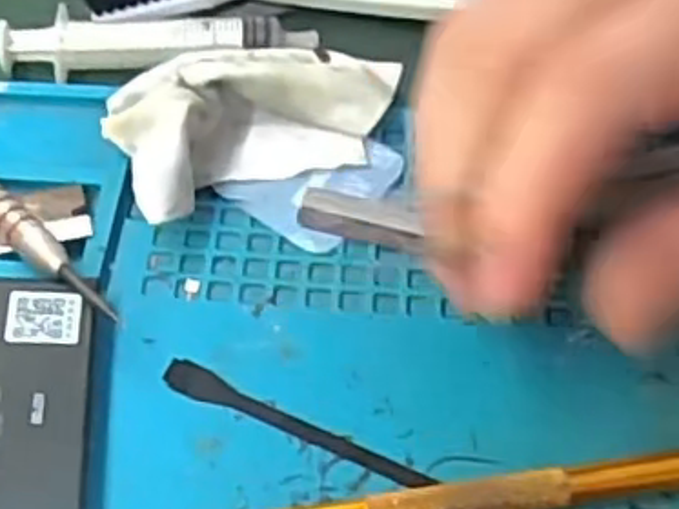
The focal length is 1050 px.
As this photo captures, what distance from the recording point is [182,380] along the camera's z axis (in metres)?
0.24

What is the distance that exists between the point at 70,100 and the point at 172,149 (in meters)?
0.05

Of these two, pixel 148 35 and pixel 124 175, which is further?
pixel 148 35

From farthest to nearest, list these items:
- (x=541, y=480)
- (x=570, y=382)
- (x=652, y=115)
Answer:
(x=570, y=382)
(x=541, y=480)
(x=652, y=115)

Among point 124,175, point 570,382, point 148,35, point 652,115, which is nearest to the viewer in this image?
point 652,115

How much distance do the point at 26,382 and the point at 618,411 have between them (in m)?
0.13

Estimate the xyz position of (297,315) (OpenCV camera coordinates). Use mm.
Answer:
(-10, 14, 249)

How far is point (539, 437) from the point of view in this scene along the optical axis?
232 mm

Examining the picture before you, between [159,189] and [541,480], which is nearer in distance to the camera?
[541,480]

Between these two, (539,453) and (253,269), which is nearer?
(539,453)

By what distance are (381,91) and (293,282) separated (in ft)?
0.21

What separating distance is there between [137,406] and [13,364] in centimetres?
2.9

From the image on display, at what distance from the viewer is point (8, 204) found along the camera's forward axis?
25.0cm

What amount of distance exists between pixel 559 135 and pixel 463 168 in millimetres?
19

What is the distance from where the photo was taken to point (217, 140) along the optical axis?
0.28m

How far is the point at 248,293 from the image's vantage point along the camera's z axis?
0.25 m

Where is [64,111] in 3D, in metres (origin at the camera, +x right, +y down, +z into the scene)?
(-0.077, -0.040, 0.289)

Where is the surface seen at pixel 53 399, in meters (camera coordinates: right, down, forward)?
(-0.062, 0.031, 0.222)

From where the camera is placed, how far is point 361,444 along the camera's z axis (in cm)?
22.9

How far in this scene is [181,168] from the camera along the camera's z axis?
257mm

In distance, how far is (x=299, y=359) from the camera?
241 mm

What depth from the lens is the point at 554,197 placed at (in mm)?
198

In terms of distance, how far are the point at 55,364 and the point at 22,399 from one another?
1.1cm
